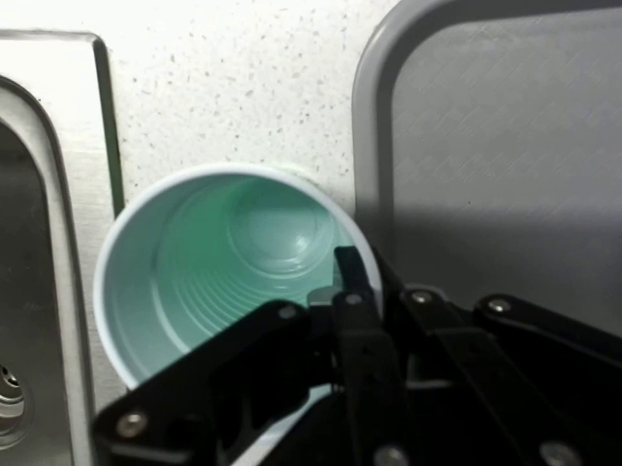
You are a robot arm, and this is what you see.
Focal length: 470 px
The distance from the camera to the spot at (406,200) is 25.2 cm.
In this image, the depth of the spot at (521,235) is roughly 25.3 cm.
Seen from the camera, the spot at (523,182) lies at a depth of 24.7 cm.
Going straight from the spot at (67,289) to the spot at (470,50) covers 26.0 cm.
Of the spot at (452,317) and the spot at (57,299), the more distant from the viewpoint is the spot at (57,299).
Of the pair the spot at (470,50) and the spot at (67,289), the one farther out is the spot at (67,289).
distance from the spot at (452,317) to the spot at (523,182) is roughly 15.1 cm
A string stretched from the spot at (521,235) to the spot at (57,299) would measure 27.1 cm.
